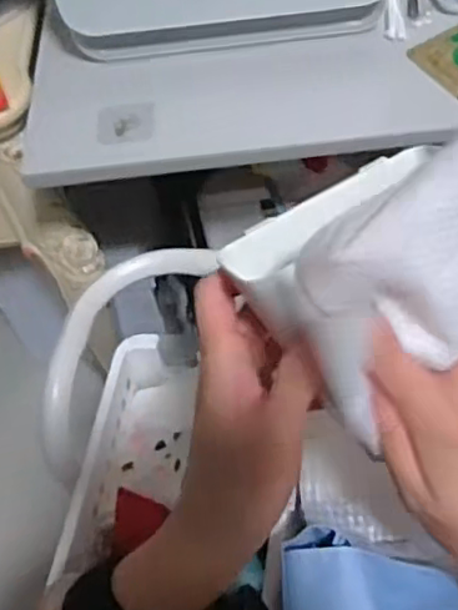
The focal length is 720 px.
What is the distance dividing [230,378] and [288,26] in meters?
0.584

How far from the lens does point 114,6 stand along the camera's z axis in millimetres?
707

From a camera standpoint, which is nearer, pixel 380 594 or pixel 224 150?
pixel 380 594

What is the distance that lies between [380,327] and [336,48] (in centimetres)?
57.7

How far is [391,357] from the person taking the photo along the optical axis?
27.8cm

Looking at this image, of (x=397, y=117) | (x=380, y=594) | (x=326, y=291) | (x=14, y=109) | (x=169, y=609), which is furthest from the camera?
(x=14, y=109)

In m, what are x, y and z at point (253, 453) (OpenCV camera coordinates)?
(0.011, 0.060, 0.296)

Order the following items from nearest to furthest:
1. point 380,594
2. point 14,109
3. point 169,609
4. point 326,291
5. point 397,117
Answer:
point 326,291
point 169,609
point 380,594
point 397,117
point 14,109

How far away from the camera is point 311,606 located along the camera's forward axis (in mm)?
350

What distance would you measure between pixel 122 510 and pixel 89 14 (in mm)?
483

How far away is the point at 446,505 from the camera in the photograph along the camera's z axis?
0.282 m

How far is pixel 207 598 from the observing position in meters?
0.307

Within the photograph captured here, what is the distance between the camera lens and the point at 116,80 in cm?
75.8

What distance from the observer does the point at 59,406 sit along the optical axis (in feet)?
1.447

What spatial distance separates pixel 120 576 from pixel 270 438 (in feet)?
0.295

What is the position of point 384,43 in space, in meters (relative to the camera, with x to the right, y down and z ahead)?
(0.170, -0.286, 0.761)

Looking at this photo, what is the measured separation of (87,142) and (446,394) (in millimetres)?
533

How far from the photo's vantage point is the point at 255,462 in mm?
298

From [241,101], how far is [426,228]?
0.534m

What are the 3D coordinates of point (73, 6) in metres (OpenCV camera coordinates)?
(-0.147, -0.285, 0.704)

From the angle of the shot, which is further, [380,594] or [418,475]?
[380,594]

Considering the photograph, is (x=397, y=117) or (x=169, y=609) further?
(x=397, y=117)

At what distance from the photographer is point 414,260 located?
256 millimetres
